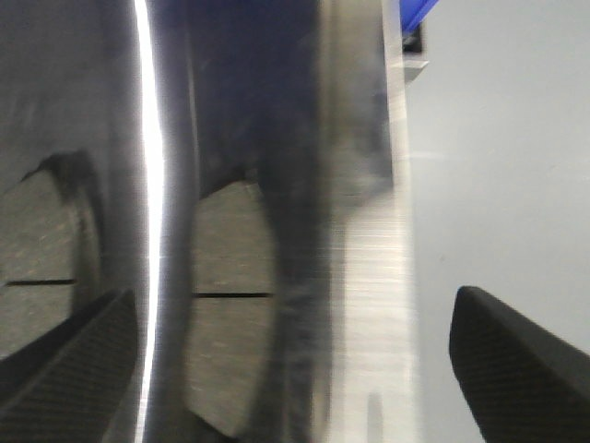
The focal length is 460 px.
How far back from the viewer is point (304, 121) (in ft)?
0.710

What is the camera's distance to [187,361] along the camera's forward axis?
193mm

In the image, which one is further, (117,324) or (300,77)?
(300,77)

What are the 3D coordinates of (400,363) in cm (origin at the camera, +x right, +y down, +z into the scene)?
(4.5, 6.6, 19.6)

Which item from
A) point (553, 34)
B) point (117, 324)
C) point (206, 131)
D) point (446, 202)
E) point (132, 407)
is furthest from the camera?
point (553, 34)

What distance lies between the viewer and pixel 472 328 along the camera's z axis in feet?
0.342

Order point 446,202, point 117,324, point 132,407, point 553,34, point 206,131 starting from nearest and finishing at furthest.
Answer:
point 117,324
point 132,407
point 206,131
point 446,202
point 553,34

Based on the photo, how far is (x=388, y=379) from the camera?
0.194 meters

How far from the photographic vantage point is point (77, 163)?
213 millimetres

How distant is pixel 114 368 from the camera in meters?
0.101

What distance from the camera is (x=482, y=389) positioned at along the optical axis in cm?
9.9

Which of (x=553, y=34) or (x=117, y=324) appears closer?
(x=117, y=324)

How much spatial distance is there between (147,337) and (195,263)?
39mm

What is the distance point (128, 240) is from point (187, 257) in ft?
0.093

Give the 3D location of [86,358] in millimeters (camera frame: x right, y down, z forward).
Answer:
(-40, 29, 88)

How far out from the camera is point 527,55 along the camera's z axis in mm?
1049

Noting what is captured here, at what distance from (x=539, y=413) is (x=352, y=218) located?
13.5 centimetres

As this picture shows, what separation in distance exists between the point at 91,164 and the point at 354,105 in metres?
0.126

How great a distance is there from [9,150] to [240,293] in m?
0.129

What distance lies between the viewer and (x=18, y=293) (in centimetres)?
19.4

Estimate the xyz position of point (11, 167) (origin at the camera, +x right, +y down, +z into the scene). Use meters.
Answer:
(-0.131, -0.019, 0.213)

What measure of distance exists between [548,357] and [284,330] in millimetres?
131

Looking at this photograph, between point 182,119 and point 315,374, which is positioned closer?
point 315,374
